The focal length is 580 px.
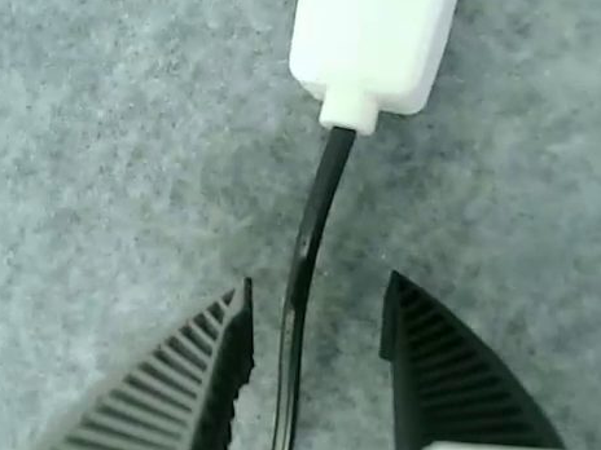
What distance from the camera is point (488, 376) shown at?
0.095 m

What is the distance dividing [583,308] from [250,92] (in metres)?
0.091

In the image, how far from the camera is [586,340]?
0.118 m

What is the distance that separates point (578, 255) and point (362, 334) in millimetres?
49

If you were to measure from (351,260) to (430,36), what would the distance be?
0.053m

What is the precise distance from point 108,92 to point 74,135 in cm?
1.6

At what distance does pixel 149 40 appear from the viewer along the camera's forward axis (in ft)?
0.519

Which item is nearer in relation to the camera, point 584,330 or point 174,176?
point 584,330

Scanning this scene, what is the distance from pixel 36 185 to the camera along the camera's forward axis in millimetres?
169

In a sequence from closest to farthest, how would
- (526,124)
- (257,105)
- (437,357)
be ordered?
1. (437,357)
2. (526,124)
3. (257,105)

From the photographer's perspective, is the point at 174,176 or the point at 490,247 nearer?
the point at 490,247

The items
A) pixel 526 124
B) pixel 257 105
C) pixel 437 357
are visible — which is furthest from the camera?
pixel 257 105

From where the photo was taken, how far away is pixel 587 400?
117mm

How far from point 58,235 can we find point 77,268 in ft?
0.036

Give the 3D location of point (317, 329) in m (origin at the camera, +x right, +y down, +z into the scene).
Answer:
(0.004, 0.024, 0.138)

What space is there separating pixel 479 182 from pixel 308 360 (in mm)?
56

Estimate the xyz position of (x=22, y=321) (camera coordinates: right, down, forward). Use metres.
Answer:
(-0.078, 0.027, 0.167)

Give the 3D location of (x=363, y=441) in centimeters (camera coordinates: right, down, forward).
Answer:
(1.4, 4.8, 13.2)

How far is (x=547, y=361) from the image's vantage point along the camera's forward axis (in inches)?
4.73

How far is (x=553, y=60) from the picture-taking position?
0.403 feet

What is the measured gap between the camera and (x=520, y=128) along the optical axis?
4.90 inches

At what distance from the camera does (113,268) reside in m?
0.158

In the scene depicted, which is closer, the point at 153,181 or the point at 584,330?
the point at 584,330
